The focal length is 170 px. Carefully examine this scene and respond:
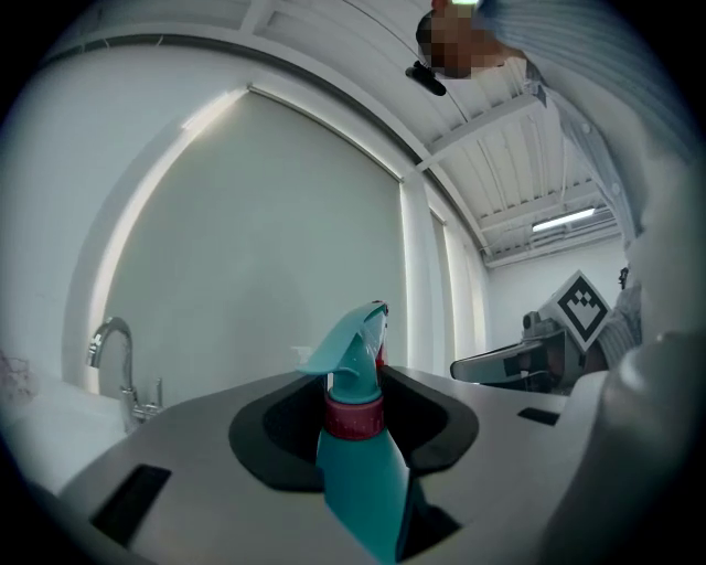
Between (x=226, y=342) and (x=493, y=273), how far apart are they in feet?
15.02

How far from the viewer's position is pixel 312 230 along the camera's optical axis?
0.78m

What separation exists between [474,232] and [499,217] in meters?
0.47

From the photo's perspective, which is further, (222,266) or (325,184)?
(325,184)

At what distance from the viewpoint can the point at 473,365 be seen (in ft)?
0.53

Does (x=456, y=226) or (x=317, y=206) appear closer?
(x=317, y=206)

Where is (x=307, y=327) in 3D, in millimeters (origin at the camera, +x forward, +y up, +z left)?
(667, -181, 192)

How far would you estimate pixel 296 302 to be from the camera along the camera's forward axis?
658mm

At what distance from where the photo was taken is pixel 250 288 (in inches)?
21.88

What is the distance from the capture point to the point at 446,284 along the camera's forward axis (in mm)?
1774

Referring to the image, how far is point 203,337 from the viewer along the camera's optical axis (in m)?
0.42

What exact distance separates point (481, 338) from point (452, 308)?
2.975ft

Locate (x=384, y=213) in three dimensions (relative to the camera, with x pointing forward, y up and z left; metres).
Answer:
(1.221, 0.545, -0.241)

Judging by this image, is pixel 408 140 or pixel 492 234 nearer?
pixel 408 140

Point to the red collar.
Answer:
[353, 418]

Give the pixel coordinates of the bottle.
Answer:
(359, 447)

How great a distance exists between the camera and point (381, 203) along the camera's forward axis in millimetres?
1222

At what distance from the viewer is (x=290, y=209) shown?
723 mm

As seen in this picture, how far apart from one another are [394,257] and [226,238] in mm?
1012
